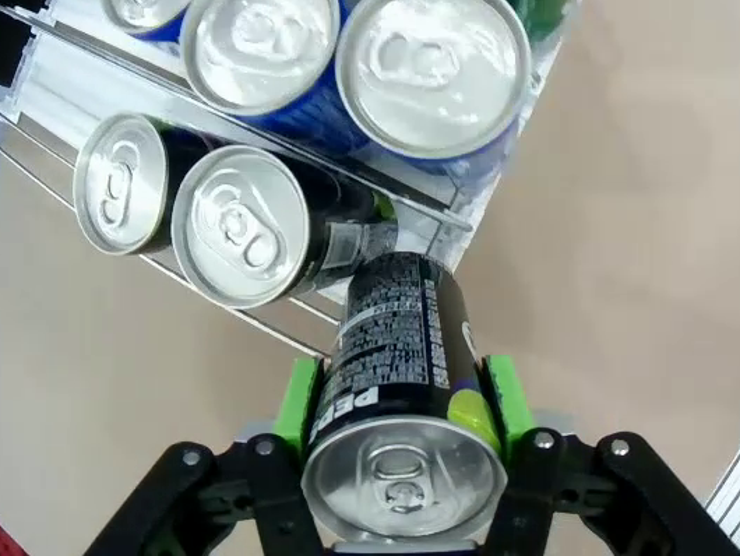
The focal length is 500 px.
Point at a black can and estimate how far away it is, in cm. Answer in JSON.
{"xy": [405, 464], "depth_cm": 10.6}
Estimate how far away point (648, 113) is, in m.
0.255
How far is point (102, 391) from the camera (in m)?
0.312
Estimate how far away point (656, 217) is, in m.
0.256
